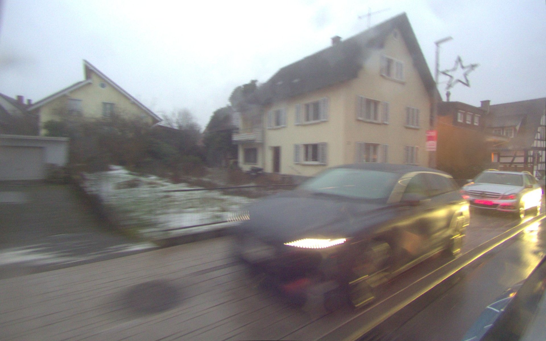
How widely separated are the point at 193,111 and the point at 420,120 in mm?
20816

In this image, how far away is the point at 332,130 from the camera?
1576 centimetres

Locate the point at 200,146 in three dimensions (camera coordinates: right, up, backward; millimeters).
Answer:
(-7964, 2325, -32811)

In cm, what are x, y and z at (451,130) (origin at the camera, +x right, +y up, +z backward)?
(1328, 256, -2058)

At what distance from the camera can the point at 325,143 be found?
16.1 metres

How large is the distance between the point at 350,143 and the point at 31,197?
15.0 metres

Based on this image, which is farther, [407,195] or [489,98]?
[489,98]

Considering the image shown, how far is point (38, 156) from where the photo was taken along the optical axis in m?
18.7

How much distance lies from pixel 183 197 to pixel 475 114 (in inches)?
1010

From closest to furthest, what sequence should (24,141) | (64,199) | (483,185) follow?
1. (483,185)
2. (64,199)
3. (24,141)

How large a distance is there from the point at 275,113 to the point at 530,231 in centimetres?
1592

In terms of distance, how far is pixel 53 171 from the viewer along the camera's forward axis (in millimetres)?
18827

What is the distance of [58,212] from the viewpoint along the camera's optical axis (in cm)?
939

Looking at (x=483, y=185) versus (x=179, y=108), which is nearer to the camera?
(x=483, y=185)

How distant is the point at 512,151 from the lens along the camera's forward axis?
28.9 metres

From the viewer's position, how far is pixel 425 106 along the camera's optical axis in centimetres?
1931

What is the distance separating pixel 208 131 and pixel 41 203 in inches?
801

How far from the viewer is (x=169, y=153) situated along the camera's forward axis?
24894 millimetres

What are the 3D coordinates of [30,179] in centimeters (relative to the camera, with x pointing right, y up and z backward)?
(-1556, -78, -1834)

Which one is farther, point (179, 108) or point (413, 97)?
point (179, 108)

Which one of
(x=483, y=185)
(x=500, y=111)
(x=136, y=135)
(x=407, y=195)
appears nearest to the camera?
(x=407, y=195)

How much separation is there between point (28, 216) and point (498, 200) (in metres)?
14.8

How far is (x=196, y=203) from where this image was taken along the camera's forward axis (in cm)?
798
